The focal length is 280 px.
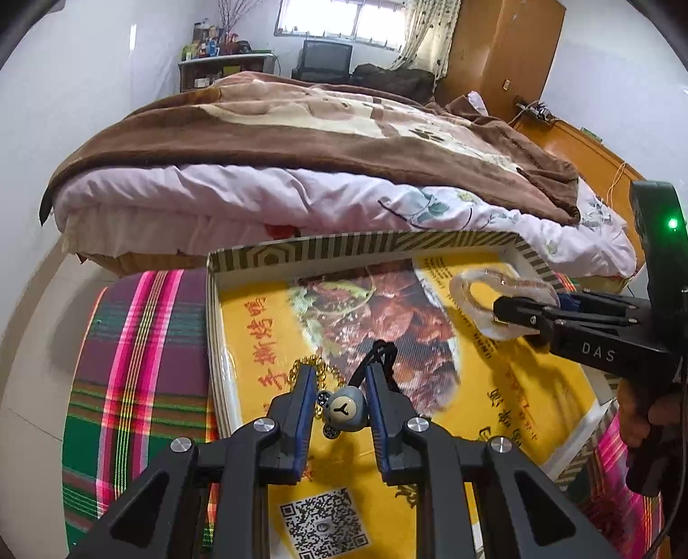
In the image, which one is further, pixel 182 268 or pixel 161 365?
pixel 182 268

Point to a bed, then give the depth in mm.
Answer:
(301, 165), 474 mm

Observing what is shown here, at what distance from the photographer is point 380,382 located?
0.322 ft

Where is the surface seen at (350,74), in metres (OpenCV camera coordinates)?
(0.056, -1.805, 1.945)

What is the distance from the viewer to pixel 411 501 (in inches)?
4.44

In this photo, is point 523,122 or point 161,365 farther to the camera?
point 523,122

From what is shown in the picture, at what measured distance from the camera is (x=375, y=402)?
87 mm

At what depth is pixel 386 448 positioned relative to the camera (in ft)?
0.215

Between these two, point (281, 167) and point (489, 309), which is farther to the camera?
point (281, 167)

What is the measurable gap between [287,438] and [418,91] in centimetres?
251.5

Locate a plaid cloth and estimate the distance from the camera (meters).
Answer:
(134, 372), 0.136 meters

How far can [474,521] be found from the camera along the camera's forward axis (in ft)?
0.333

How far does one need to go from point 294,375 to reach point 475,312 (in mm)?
146

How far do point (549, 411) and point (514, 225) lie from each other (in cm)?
45.7

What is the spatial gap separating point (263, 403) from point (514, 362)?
195 millimetres

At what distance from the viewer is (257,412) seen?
0.138 metres

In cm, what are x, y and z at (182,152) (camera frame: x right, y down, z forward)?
(-29.4, -23.8, 40.7)

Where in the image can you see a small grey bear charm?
[344, 410]

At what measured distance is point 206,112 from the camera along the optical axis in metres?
0.522

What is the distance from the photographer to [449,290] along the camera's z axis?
0.772 ft
